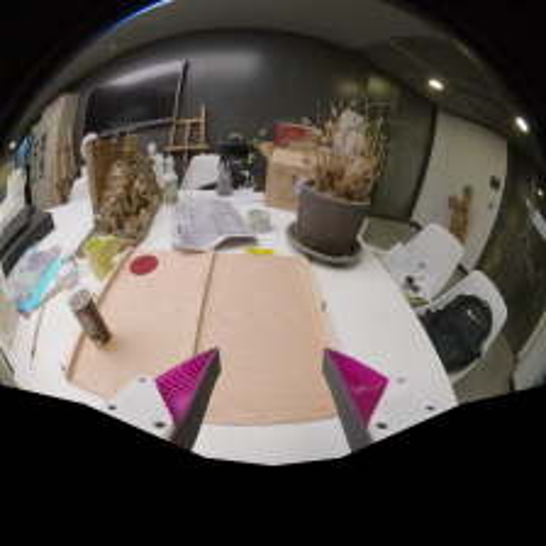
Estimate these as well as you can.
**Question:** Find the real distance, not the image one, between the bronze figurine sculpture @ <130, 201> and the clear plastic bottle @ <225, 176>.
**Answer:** 467 mm.

